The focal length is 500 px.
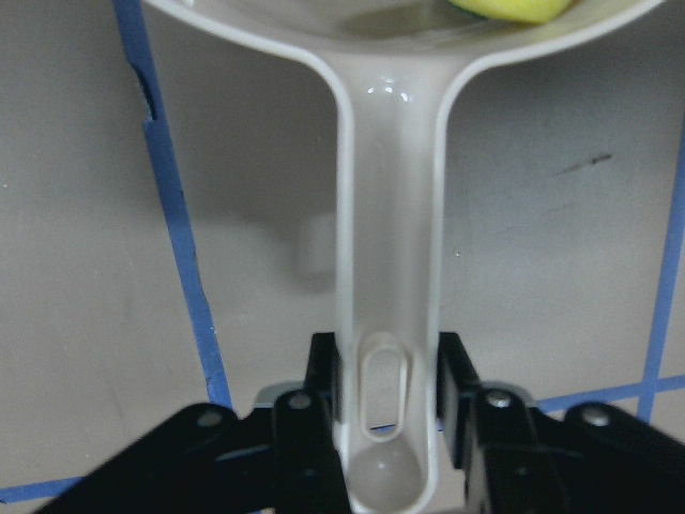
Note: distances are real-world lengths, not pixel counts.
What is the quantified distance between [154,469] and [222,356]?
15.3cm

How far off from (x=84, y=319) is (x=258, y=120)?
0.389 feet

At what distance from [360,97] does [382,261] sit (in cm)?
5.3

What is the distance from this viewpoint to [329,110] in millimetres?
209

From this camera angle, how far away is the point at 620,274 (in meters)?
0.25

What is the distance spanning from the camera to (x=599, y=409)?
0.10 meters

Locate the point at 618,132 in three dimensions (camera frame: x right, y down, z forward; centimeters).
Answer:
(12.5, -5.7, 22.9)

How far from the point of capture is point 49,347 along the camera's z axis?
22.4 cm

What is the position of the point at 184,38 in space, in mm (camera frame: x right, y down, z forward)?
(-64, -85, 194)

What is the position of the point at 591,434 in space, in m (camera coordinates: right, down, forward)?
(0.049, 0.035, 0.098)

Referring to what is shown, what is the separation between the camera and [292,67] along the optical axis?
20.2cm

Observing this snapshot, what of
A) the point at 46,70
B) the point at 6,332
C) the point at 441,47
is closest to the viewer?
the point at 441,47

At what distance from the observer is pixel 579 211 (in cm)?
23.8

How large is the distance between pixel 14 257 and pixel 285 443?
0.18 m

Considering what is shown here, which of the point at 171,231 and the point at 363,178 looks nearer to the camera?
the point at 363,178

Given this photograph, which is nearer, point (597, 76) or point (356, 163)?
point (356, 163)

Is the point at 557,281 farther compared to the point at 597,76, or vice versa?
the point at 557,281

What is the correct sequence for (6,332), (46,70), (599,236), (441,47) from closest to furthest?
(441,47), (46,70), (6,332), (599,236)

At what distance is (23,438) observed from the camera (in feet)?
0.77

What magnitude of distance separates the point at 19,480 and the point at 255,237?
172 mm

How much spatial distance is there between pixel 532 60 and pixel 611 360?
0.16 meters

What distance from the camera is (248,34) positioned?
0.507 feet

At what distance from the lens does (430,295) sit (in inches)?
6.08
